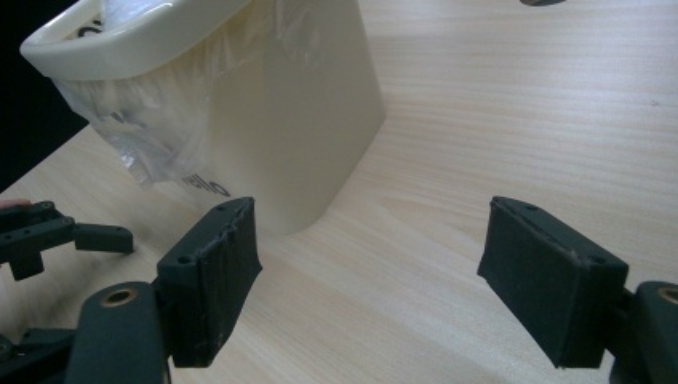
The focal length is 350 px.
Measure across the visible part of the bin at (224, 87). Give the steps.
True size ≈ 19.6 cm
Opposite edges: (83, 116), (382, 116)
Size in the image = 382 − 83 = 299 px
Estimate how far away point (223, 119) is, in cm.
16.4
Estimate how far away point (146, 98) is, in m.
0.15
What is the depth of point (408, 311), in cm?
17.6
